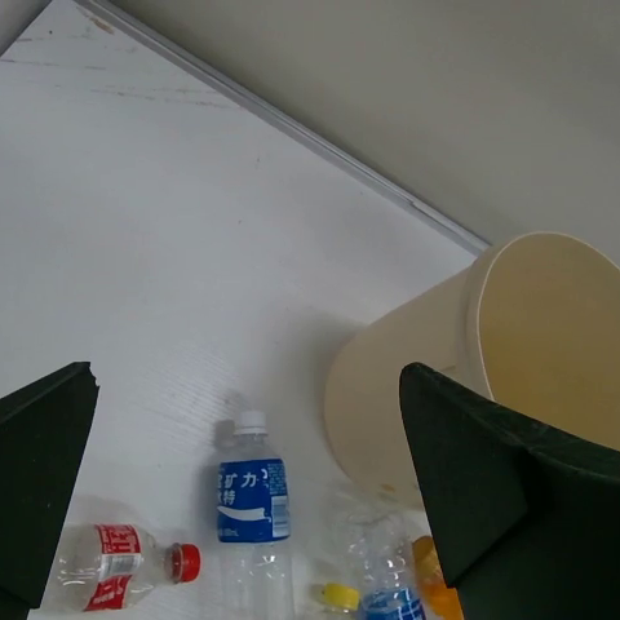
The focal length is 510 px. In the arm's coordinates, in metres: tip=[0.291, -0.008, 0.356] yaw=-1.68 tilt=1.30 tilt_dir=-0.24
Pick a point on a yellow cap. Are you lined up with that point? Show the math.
Yellow cap: at (337, 594)
Going straight down, the gripper lands at: (100, 471)
Offset right in the picture ≈ 0.220 m
Offset up in the picture ≈ -0.106 m
Picture right, in the arm's axes = (cos(yaw), sin(yaw)) = (cos(-1.68), sin(-1.68)) = (-0.109, -0.994)
Picture up, in the arm's axes = (-sin(yaw), cos(yaw)) = (0.994, -0.109)
Move = offset right × picture right + offset up × picture up = 0.220 × (-0.109, -0.994) + (-0.106) × (0.994, -0.109) = (-0.129, -0.207) m
New position = tip + move = (0.291, -0.008) + (-0.129, -0.207) = (0.162, -0.215) m
Length of the move = √((-0.129)² + (-0.207)²) = 0.244 m
Lined up (within 0.02 m)? 0.244 ≥ 0.02, so no
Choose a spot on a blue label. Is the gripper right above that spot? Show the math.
Blue label: at (252, 490)
Going straight down, the gripper lands at: (100, 471)
Offset right in the picture ≈ 0.120 m
Offset up in the picture ≈ -0.016 m
Picture right, in the arm's axes = (cos(yaw), sin(yaw)) = (cos(-1.68), sin(-1.68)) = (-0.109, -0.994)
Picture up, in the arm's axes = (-sin(yaw), cos(yaw)) = (0.994, -0.109)
Move = offset right × picture right + offset up × picture up = 0.120 × (-0.109, -0.994) + (-0.016) × (0.994, -0.109) = (-0.029, -0.118) m
New position = tip + move = (0.291, -0.008) + (-0.029, -0.118) = (0.262, -0.126) m
Length of the move = √((-0.029)² + (-0.118)²) = 0.122 m
Lined up (within 0.02 m)? 0.122 ≥ 0.02, so no
